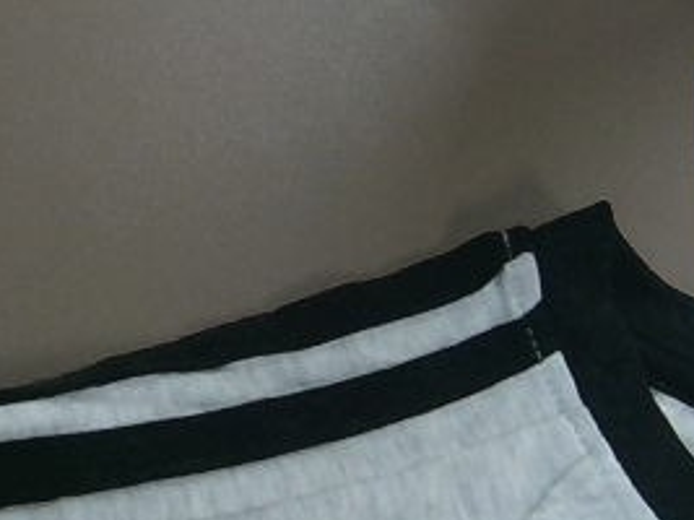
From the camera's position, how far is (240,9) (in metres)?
0.28

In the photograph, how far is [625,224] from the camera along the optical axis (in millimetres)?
304

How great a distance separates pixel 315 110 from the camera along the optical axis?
275 mm

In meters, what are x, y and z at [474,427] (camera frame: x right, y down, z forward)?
(0.027, 0.036, 0.262)

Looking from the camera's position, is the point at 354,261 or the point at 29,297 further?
the point at 354,261

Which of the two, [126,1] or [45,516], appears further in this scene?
[126,1]

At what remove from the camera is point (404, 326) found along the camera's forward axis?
10.36 inches

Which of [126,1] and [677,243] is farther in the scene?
[677,243]

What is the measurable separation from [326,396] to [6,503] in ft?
0.23

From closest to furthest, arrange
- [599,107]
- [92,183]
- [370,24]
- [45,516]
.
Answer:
[45,516] < [92,183] < [370,24] < [599,107]

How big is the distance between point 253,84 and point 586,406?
104 millimetres

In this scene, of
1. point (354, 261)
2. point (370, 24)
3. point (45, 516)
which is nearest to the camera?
point (45, 516)

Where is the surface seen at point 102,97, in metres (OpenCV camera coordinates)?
(-0.051, -0.034, 0.252)

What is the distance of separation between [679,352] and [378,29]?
0.10 meters

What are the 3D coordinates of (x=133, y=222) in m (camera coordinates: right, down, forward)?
(-0.044, -0.008, 0.247)

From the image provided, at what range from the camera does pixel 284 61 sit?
0.903 feet

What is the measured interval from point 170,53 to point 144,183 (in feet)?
0.10

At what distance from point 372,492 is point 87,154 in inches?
3.58

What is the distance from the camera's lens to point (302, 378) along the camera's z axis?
24.9 cm

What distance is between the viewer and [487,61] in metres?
0.30

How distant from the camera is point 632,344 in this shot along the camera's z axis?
286 mm

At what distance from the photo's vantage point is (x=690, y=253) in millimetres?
310

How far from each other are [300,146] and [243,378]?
5.7cm
